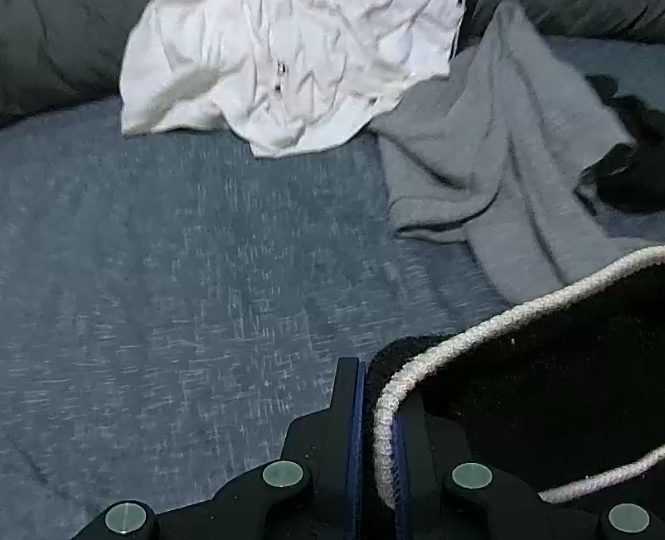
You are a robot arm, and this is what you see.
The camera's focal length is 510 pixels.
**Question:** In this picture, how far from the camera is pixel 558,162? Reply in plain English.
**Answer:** Judging by eye, pixel 558,162 is 46 cm from the camera.

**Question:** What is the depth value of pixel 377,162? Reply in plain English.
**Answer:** Judging by eye, pixel 377,162 is 54 cm from the camera.

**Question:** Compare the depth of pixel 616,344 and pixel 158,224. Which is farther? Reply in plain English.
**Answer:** Comparing pixel 616,344 with pixel 158,224, the object at greater depth is pixel 158,224.

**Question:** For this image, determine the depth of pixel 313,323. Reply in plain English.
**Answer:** Measured from the camera, pixel 313,323 is 42 cm away.

